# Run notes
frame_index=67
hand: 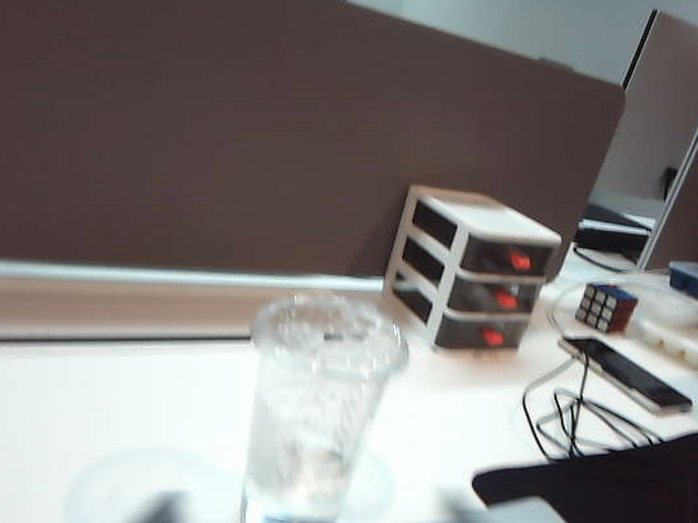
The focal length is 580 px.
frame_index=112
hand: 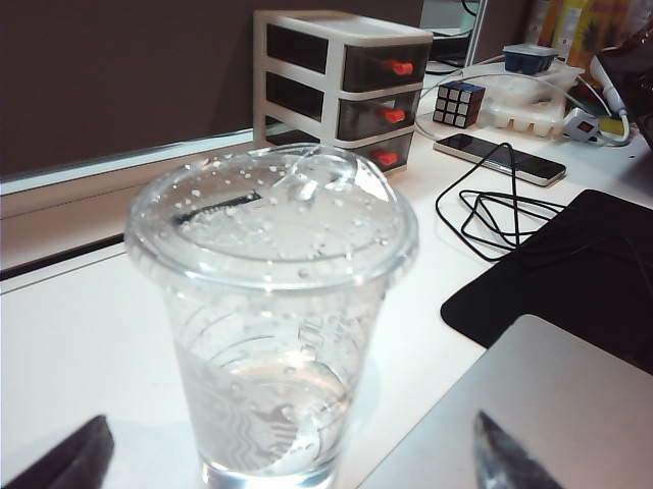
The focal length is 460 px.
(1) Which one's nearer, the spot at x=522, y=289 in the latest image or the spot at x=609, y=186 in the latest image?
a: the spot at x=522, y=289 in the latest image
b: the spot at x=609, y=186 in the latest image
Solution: a: the spot at x=522, y=289 in the latest image
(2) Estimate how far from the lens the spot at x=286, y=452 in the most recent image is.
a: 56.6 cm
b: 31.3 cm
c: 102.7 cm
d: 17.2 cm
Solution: d: 17.2 cm
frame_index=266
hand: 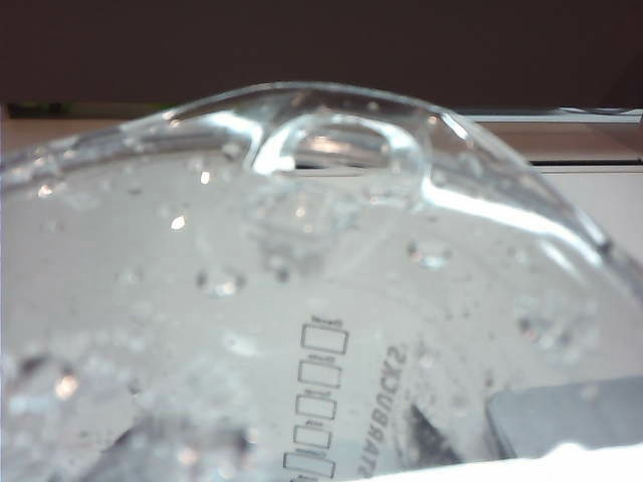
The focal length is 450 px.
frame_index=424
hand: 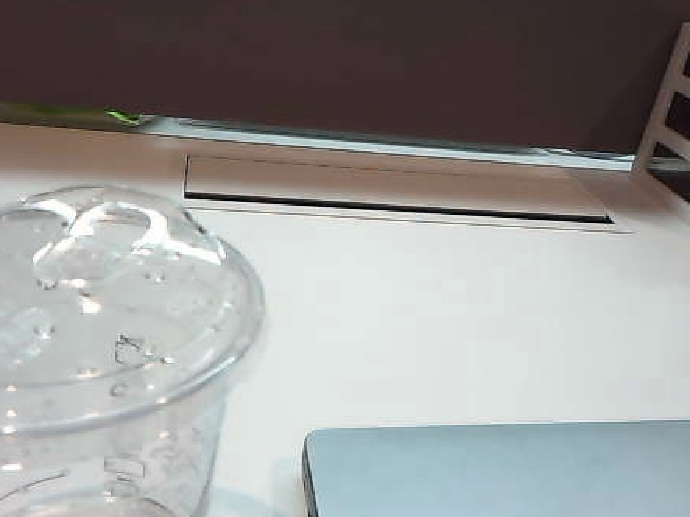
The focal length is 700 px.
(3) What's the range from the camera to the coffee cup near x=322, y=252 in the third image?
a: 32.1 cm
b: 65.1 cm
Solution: a: 32.1 cm
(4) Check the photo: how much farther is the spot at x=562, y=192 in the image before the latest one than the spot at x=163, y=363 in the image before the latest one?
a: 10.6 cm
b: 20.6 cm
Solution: b: 20.6 cm
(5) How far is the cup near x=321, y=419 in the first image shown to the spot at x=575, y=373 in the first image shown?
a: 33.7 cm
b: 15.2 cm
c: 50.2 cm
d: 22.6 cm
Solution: c: 50.2 cm
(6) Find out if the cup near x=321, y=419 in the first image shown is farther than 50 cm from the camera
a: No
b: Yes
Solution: a: No
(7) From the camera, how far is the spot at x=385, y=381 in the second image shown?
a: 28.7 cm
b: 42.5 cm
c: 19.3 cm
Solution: a: 28.7 cm
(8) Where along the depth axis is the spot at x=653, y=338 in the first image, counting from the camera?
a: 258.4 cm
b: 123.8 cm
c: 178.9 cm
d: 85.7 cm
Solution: d: 85.7 cm
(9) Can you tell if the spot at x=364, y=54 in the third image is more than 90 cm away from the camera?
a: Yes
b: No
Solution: b: No
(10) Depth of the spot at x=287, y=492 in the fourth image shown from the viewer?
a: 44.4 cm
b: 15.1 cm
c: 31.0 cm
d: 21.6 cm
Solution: c: 31.0 cm
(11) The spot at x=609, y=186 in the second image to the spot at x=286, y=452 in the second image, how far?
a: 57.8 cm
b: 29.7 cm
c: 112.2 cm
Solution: a: 57.8 cm
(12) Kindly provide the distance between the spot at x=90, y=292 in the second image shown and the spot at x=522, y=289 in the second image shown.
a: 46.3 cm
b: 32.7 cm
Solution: b: 32.7 cm
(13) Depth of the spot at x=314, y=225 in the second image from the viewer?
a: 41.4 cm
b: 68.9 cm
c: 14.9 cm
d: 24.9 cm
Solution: c: 14.9 cm
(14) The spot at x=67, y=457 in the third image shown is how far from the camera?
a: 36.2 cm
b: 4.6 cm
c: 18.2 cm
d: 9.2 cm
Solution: c: 18.2 cm
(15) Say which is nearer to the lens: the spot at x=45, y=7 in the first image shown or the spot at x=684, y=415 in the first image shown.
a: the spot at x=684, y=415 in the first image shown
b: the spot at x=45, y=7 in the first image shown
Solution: b: the spot at x=45, y=7 in the first image shown
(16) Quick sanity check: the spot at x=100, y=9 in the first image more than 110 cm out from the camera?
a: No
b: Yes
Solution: a: No
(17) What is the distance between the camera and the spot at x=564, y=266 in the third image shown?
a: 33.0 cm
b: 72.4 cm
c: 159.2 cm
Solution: a: 33.0 cm
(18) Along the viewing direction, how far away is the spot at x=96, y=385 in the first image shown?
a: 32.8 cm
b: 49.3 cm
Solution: b: 49.3 cm
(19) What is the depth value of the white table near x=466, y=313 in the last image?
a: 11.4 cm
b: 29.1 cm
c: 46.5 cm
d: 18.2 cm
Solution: c: 46.5 cm
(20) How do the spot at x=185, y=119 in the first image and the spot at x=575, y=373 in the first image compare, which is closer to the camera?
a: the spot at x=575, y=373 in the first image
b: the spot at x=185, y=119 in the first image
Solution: b: the spot at x=185, y=119 in the first image
